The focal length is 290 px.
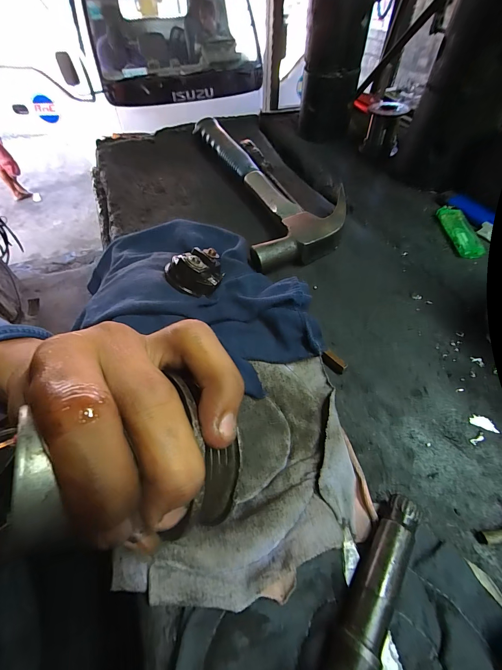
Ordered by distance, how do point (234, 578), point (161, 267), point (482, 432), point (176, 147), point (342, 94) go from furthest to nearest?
point (176, 147), point (342, 94), point (161, 267), point (482, 432), point (234, 578)

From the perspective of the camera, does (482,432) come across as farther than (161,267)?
No

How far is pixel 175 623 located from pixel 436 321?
10.05 inches

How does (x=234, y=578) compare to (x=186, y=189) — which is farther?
(x=186, y=189)

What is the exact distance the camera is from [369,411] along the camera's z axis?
0.198 m

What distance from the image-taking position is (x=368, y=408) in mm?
199

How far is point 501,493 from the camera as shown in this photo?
6.53 inches

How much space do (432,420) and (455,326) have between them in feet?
0.288

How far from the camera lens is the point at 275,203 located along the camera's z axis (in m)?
0.327

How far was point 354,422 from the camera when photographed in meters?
0.194

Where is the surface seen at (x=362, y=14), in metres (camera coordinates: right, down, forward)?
(0.137, -0.395, 0.362)

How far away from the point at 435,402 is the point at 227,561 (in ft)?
0.526

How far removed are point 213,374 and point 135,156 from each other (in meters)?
0.476

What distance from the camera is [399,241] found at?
0.999ft

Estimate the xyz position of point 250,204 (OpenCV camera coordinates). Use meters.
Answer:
(0.000, -0.165, 0.371)

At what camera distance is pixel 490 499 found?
6.48 inches

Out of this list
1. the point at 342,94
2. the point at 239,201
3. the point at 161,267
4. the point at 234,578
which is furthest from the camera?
the point at 342,94

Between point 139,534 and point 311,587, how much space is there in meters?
0.084

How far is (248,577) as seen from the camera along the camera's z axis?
0.137 meters

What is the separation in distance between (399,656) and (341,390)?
0.418 ft

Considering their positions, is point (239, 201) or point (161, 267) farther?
point (239, 201)

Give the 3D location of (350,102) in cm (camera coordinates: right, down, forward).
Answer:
(14.6, -34.0, 43.1)

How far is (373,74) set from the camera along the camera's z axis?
0.447 m
